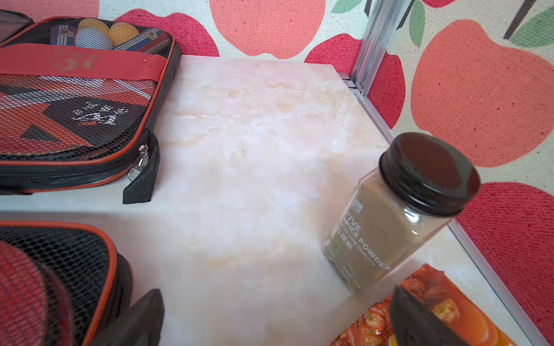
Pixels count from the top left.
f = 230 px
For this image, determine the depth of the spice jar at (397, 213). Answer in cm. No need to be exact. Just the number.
12
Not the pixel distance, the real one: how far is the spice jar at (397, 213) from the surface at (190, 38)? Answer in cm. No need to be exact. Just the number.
40
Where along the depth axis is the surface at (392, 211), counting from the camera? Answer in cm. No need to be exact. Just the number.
12
